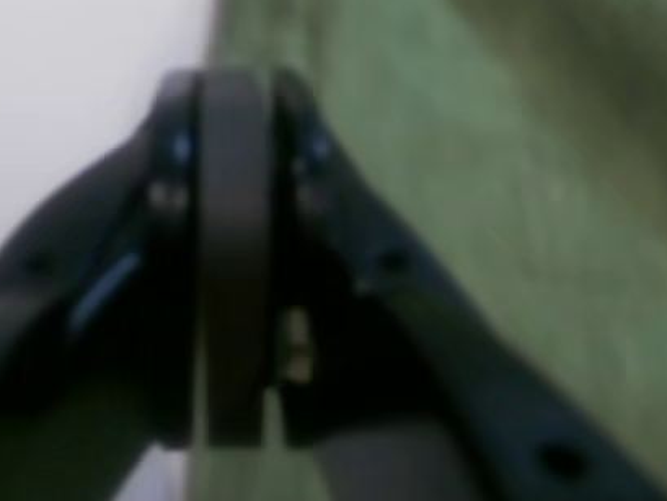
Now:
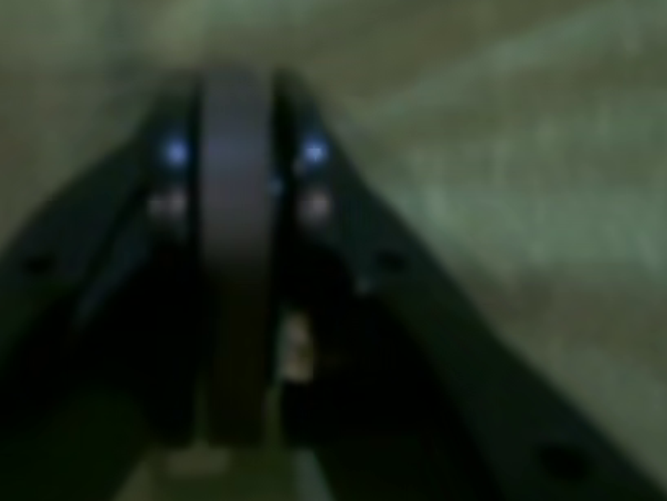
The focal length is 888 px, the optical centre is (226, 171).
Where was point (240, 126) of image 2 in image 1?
on the gripper
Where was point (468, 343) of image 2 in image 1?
on the gripper
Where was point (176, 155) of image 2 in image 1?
on the gripper
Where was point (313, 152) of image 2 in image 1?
on the gripper
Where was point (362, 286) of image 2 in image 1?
on the gripper
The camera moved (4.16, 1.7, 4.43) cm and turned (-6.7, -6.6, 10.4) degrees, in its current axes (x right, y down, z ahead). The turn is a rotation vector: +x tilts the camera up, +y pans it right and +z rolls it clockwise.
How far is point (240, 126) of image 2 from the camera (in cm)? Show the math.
Same point in image 1: it moves with the camera, so can't triangulate
Estimated depth ≈ 10.2 cm
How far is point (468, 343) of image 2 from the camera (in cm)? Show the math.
Same point in image 1: it moves with the camera, so can't triangulate
Estimated depth ≈ 7.5 cm
